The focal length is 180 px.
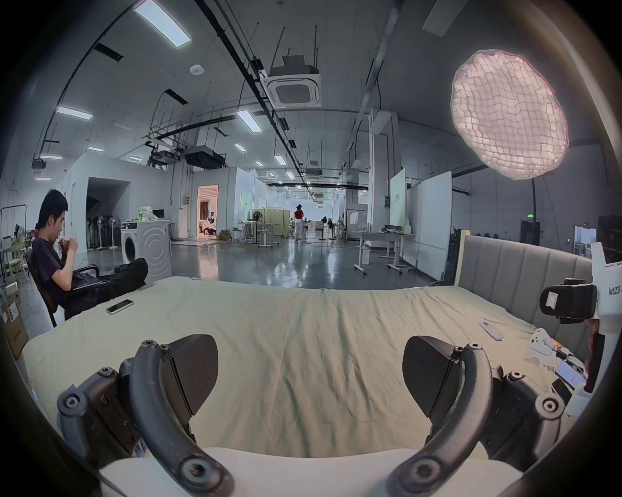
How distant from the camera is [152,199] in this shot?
5.054 meters

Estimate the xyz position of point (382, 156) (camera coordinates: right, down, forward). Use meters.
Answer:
(2.373, -3.113, 5.410)

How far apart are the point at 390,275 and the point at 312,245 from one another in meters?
3.309

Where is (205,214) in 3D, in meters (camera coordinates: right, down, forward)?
(-4.402, -1.460, 6.785)

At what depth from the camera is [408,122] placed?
5.147m

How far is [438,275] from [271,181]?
6.971 metres

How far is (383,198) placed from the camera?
18.270 feet

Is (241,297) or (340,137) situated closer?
(241,297)

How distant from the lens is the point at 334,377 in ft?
1.244

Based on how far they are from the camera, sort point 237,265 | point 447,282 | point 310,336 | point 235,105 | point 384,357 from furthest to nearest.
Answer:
1. point 235,105
2. point 237,265
3. point 447,282
4. point 310,336
5. point 384,357

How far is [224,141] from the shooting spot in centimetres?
608.5

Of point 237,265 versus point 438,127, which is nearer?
point 237,265

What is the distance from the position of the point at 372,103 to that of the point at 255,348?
6.693 m

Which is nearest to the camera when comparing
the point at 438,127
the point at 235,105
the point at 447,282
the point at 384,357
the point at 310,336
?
the point at 384,357

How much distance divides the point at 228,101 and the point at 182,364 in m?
6.269

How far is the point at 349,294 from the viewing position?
0.943 m

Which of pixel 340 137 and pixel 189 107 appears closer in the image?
pixel 189 107

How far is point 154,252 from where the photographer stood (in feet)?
6.195

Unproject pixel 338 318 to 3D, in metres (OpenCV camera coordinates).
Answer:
(0.106, 0.272, 0.688)

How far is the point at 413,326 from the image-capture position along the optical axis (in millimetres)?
596

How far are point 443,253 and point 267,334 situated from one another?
2.874 metres

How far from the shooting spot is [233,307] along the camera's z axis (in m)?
0.719

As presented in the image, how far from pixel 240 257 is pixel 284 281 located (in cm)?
197.1
